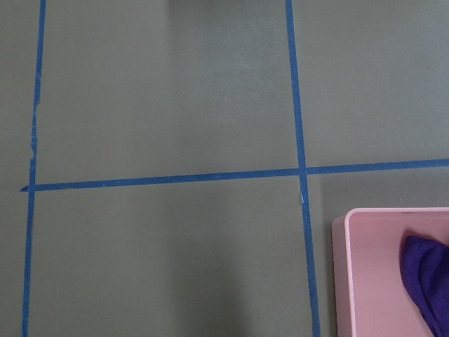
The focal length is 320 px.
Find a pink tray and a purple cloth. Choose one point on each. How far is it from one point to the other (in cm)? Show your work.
Pink tray: pixel (374, 305), depth ≈ 42.2 cm
Purple cloth: pixel (424, 260), depth ≈ 41.5 cm
Gap across the image ≈ 8.6 cm
Depth gap = 42.2 - 41.5 = 0.7 cm
Straight-line distance = √(gap across the image² + depth gap²) = √(8.6² + 0.7²) = 8.6 cm
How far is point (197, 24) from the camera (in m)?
0.509
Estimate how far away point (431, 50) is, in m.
0.471
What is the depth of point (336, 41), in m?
0.485
